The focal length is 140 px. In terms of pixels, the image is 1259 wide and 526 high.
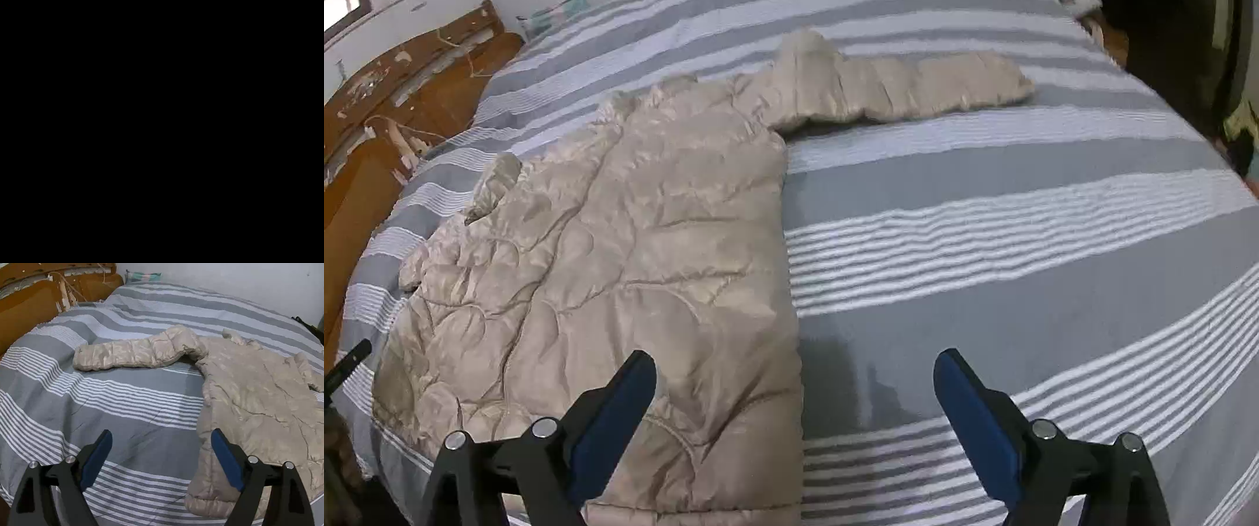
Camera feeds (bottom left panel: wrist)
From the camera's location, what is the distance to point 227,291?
1.174 meters

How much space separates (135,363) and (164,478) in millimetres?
285

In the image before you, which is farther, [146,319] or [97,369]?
[146,319]

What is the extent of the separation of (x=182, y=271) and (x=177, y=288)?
48.1 cm

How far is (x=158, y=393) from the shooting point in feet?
1.020

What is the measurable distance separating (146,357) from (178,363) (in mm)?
92

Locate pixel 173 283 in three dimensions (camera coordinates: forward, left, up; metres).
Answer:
(1.069, -0.112, 1.036)

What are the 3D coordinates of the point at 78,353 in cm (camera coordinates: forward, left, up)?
(34.7, 23.2, 11.3)

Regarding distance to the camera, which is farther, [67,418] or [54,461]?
[67,418]

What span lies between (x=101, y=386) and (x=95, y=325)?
1.349 feet

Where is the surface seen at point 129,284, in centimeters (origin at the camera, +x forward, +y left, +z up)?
(103.1, 29.7, 101.0)

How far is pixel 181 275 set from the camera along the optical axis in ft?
3.766

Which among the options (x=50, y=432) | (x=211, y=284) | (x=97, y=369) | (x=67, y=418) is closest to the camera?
(x=50, y=432)

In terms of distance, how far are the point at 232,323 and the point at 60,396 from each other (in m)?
1.009

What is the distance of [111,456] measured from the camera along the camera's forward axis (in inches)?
7.80

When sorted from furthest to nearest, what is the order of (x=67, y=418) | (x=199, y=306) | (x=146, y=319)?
(x=199, y=306) → (x=146, y=319) → (x=67, y=418)

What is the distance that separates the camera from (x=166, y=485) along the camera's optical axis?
0.174 meters

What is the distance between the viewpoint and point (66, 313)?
1.923 feet

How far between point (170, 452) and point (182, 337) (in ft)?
1.012

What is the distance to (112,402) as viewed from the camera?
279mm

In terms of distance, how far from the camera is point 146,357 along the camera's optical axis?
38.0cm

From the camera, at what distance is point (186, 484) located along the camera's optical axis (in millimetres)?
177

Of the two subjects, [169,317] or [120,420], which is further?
[169,317]
